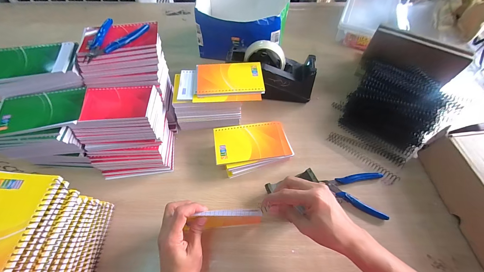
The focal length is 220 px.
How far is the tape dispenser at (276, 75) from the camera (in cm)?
50.0
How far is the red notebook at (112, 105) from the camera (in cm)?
37.4
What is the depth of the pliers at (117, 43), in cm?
38.5
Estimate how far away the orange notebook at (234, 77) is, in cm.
43.9
